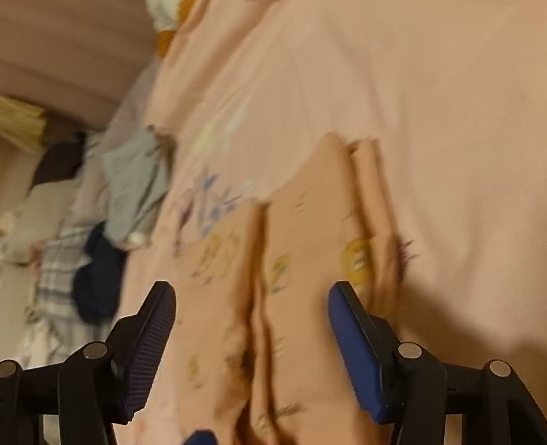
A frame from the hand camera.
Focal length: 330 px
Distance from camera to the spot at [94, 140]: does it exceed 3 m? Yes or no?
no

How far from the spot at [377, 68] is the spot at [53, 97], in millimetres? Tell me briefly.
The straight-line distance between the spot at [53, 97] and the spot at [377, 68] is 1773 mm.

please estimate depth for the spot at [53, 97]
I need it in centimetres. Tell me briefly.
The depth of the spot at [53, 97] is 134.3 cm.

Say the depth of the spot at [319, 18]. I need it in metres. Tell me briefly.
The range from the camera to the spot at [319, 18] is 0.281 m.

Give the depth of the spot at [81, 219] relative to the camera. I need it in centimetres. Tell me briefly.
From the viewpoint of this photo, the spot at [81, 219] is 94.7 cm away.

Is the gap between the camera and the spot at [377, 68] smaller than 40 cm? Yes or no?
yes

